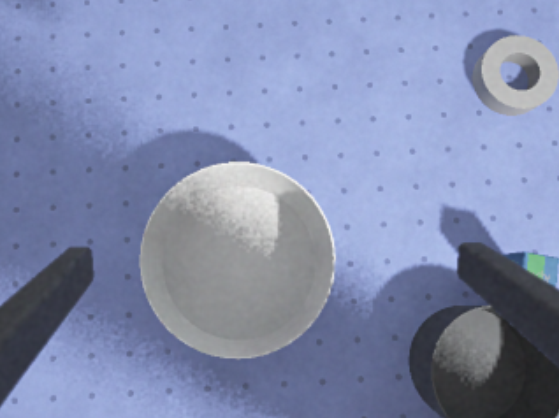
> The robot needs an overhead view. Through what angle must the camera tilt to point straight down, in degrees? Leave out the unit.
9
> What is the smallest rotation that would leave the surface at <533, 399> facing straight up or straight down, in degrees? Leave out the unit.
88
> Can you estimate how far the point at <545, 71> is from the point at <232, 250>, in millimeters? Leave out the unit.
287
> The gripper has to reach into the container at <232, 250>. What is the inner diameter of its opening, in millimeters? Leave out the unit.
130
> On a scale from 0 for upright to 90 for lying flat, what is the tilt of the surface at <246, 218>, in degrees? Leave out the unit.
90
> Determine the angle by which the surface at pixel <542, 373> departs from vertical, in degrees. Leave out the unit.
2
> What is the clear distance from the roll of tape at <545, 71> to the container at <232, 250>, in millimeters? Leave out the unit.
174
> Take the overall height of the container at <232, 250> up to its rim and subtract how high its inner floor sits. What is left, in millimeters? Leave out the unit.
58
